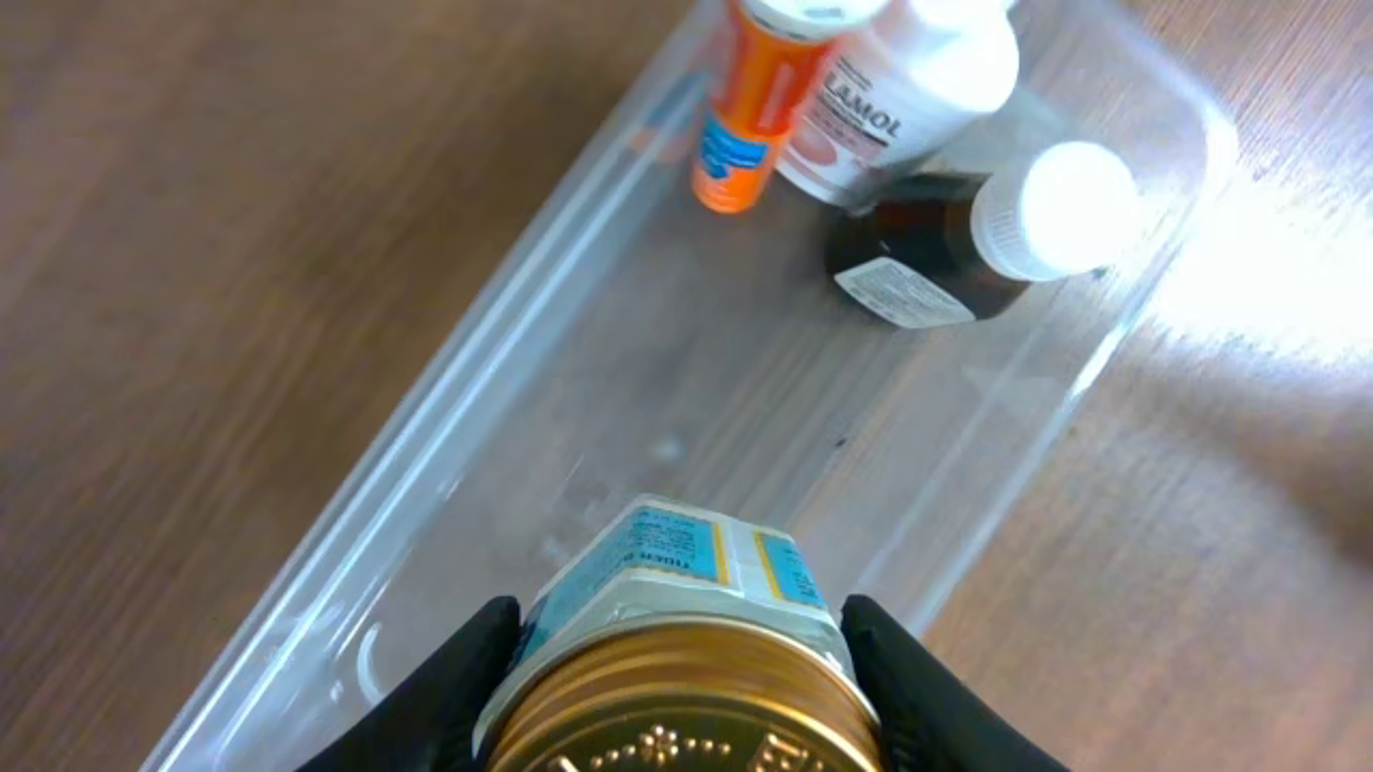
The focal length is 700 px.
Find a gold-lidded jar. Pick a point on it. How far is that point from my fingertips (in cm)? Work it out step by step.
Where the fingertips would meet: at (681, 634), depth ≈ 9.5 cm
Gold-lidded jar: at (689, 693), depth ≈ 5.8 cm
Forward = object depth - fingertip depth = 5.8 - 9.5 = -3.7 cm
Right of the fingertips ≈ 0.1 cm
Down from the fingertips ≈ -0.8 cm
Distance = √(forward² + right² + down²) = √((-3.7)² + 0.1² + (-0.8)²) = 3.8 cm
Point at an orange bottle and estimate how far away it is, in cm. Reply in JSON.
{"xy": [784, 31], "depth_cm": 14.9}
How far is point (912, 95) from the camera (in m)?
0.176
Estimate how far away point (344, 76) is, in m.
0.254
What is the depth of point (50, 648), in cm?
25.1
